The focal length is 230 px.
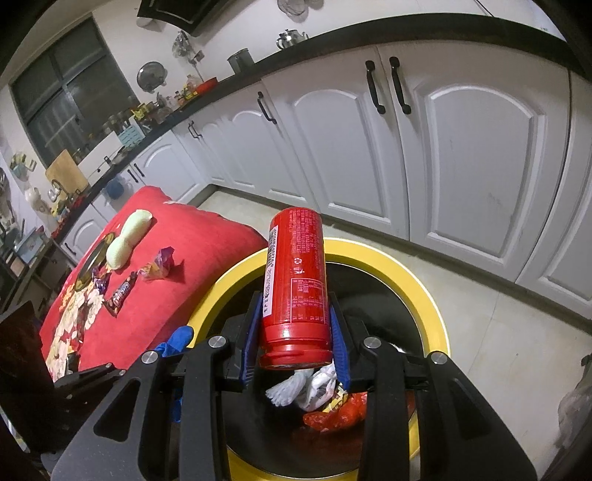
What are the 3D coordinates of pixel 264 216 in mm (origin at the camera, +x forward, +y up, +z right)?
(1289, 150, -170)

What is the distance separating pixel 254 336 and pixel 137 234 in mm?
380

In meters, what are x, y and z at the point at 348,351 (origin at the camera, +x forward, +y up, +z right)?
(0.075, -0.040, 0.020)

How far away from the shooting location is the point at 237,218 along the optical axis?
4.595 ft

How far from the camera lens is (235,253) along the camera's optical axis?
273mm

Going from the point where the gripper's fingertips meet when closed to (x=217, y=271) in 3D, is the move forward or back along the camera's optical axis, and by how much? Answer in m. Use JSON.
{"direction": "forward", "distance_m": 0.130}

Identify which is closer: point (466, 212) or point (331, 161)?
point (466, 212)

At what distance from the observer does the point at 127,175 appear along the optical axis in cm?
127.4

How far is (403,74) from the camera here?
1.020 feet

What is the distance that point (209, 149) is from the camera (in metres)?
1.250

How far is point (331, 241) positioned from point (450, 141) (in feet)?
1.195

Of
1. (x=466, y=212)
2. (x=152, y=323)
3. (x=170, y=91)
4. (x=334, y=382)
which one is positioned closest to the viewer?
(x=152, y=323)

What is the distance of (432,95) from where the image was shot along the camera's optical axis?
0.996ft

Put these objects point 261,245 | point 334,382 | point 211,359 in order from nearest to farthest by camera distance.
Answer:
point 211,359
point 261,245
point 334,382

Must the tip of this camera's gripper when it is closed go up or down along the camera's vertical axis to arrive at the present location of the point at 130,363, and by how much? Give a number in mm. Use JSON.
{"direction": "down", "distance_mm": 105}

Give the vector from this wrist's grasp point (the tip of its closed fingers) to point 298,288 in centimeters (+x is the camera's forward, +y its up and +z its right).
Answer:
(-2.6, 1.6, 0.1)

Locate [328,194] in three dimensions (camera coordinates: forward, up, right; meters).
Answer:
(0.821, 0.179, 0.124)

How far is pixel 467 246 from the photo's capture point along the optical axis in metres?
0.505

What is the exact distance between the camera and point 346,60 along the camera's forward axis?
361 mm

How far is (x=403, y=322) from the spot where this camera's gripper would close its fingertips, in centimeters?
13.2

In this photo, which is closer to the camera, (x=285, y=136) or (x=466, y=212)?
(x=466, y=212)

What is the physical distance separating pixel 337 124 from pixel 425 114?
248 mm

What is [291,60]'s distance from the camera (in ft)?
1.422

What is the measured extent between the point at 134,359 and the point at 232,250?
7.35 inches

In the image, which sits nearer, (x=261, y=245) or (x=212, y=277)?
(x=212, y=277)

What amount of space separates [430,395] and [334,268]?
0.198m

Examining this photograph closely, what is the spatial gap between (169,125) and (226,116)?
0.902m
